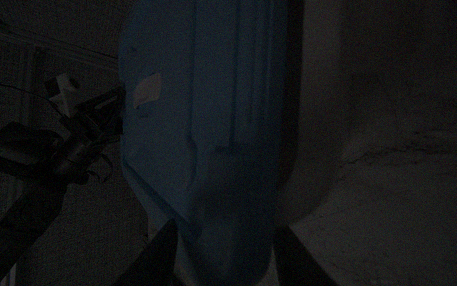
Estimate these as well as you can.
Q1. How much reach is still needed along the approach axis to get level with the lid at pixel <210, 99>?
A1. 2.2 cm

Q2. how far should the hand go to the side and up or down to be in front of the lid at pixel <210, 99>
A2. Left 0.5 cm, up 6.7 cm

